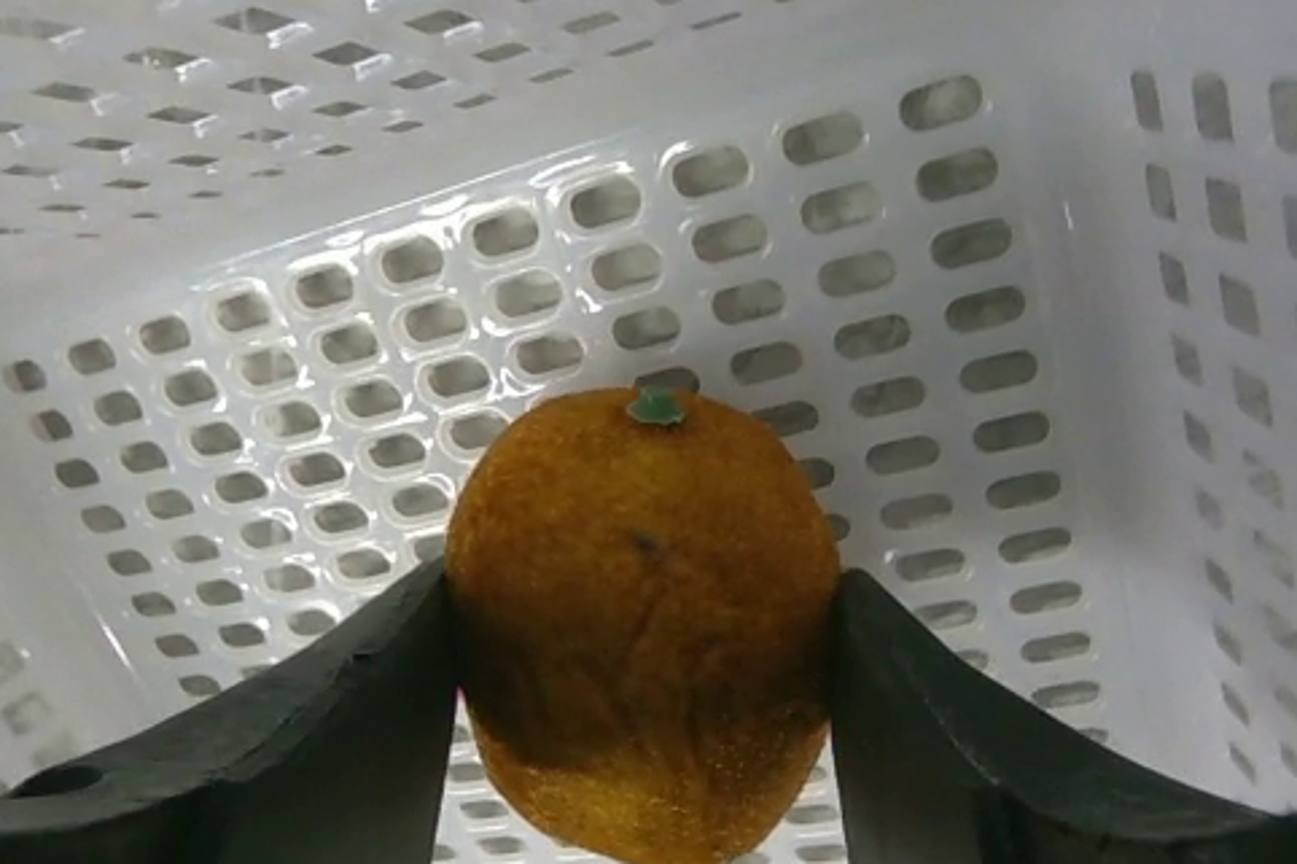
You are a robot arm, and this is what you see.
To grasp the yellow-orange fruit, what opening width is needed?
Around 4.7 cm.

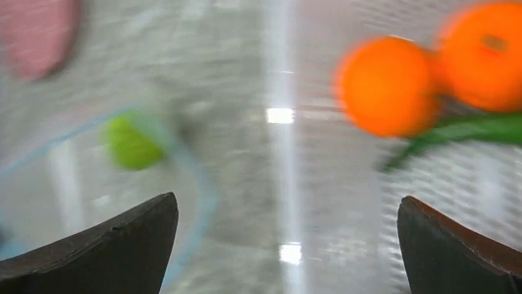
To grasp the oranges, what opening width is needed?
Around 7.3 cm.

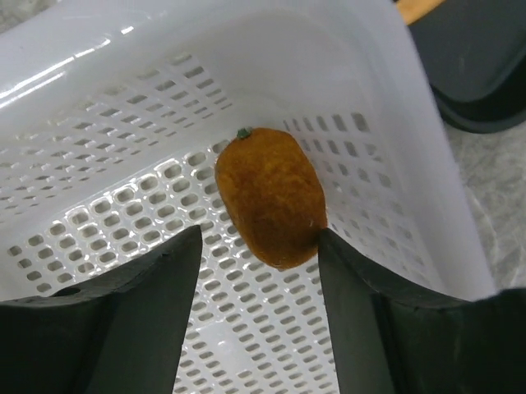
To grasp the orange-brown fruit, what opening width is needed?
Around 4.3 cm.

